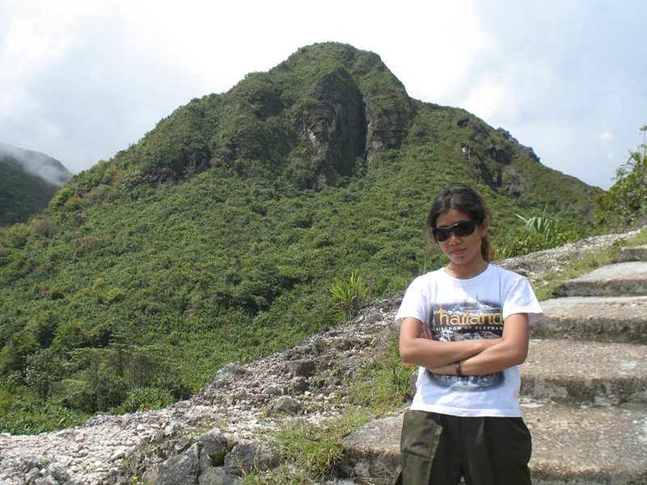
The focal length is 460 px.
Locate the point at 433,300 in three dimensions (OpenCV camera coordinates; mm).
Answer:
(379, 198, 1578)

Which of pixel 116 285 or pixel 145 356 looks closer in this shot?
pixel 145 356

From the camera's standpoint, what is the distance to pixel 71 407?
24.9ft

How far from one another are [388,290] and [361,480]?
11.0 metres

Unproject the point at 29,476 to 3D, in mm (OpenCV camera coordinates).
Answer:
(-1697, 1352, 2654)

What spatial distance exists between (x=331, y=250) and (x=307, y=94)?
29802 millimetres

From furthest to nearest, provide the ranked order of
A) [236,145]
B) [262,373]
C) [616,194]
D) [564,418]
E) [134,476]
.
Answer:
1. [236,145]
2. [616,194]
3. [262,373]
4. [134,476]
5. [564,418]

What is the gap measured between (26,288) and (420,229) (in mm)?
28188

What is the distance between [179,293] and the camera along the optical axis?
26781mm

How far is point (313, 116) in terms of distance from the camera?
172 feet

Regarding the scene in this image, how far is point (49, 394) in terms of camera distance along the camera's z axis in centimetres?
1066

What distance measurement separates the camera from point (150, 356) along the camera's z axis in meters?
10.1

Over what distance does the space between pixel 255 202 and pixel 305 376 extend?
38.2 m

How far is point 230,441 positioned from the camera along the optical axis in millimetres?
2514

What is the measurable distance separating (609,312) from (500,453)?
214cm

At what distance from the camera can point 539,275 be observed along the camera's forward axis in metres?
5.47

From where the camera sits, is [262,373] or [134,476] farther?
[262,373]

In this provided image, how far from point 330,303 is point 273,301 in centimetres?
515

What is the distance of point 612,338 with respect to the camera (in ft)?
9.23

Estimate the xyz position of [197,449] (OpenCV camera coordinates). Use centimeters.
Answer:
(-69, 113, 251)

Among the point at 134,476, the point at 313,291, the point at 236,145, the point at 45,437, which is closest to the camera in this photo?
the point at 134,476

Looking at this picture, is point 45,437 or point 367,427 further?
point 45,437

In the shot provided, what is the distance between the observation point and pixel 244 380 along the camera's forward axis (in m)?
4.50
